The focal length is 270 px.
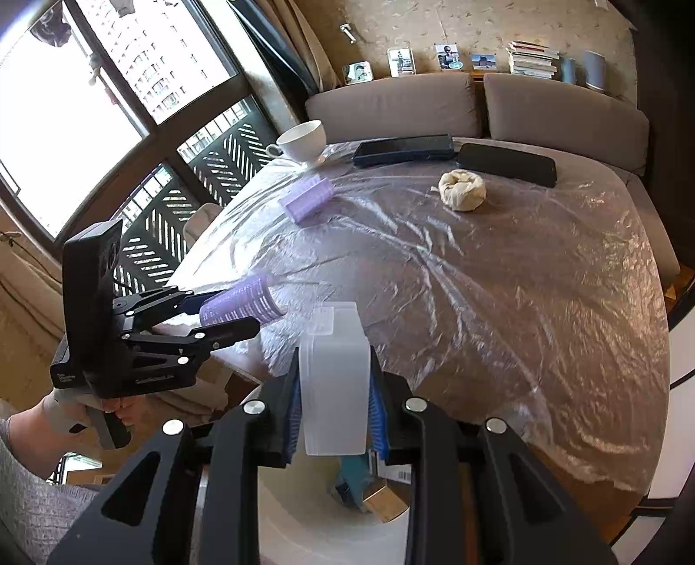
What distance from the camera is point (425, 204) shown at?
0.28 meters

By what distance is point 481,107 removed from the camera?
889 millimetres

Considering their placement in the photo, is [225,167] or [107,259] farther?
[225,167]

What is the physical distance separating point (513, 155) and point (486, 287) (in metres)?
0.23

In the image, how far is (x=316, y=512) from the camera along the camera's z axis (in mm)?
314

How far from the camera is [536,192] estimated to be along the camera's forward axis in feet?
0.77

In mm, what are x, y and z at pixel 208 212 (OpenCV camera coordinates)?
(-608, -382, 1129)

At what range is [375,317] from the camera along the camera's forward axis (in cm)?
22.8

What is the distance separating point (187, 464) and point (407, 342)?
0.18 m

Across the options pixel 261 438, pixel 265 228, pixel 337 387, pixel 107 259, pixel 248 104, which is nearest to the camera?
pixel 261 438

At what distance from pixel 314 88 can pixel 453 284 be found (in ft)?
5.04

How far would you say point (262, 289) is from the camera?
0.20 m

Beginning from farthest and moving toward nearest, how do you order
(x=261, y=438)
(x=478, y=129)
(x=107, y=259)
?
(x=478, y=129)
(x=107, y=259)
(x=261, y=438)

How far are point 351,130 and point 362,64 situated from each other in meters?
0.42

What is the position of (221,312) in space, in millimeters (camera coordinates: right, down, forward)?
(-93, 16, 201)

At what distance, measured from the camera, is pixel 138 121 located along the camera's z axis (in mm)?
746

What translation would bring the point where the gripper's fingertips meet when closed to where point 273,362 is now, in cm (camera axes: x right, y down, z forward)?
(-6.1, 2.9, 11.2)

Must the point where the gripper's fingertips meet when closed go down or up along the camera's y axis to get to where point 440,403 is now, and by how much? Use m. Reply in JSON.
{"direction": "down", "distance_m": 0.042}

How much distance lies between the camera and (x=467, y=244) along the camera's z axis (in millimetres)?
234

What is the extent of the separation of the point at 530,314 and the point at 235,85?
1.62 meters

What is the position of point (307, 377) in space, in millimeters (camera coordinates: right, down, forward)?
(-11, 32, 97)

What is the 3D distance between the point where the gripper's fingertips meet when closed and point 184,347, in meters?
0.10

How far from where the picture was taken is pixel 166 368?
0.13 meters

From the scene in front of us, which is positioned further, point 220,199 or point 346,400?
point 220,199

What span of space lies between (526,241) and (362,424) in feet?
0.75

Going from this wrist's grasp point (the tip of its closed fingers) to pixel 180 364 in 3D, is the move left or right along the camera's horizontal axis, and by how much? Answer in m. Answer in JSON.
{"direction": "left", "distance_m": 0.094}

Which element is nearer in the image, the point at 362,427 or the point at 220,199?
the point at 362,427
